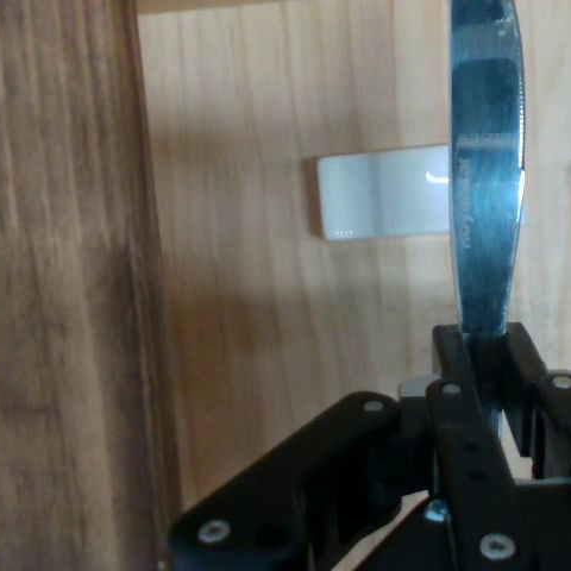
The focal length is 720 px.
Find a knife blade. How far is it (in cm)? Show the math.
Pixel: (484, 36)
Edges: (450, 168), (524, 168)
Span in pixels = 524 - 450 = 74 px
Actual span: about 1.8 cm
Depth = focal length * actual span / span in pixels = 720 * 1.8 / 74 = 17.5 cm
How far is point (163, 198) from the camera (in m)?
0.281
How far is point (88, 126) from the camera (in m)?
0.168
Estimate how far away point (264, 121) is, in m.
0.276
